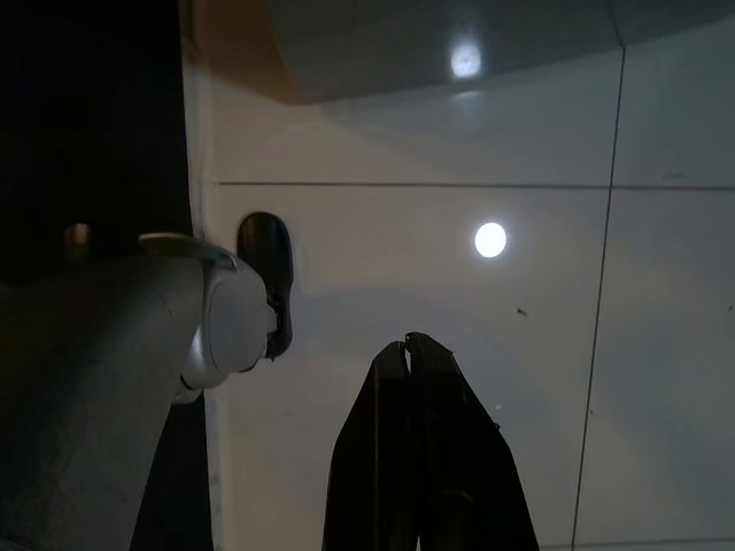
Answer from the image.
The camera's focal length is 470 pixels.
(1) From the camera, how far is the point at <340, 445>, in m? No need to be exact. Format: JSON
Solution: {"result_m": 0.08}
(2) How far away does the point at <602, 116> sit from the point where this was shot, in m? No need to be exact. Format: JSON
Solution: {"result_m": 0.63}
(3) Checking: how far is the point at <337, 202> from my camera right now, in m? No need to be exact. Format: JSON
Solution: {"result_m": 0.63}
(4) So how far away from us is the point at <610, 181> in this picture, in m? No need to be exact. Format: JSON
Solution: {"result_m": 0.65}
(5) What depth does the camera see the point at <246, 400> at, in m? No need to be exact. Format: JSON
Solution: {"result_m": 0.66}
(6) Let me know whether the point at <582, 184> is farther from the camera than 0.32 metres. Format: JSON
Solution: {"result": true}
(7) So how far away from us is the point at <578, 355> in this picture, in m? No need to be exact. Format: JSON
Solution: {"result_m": 0.69}
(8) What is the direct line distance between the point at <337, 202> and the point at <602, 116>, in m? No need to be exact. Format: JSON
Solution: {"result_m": 0.38}
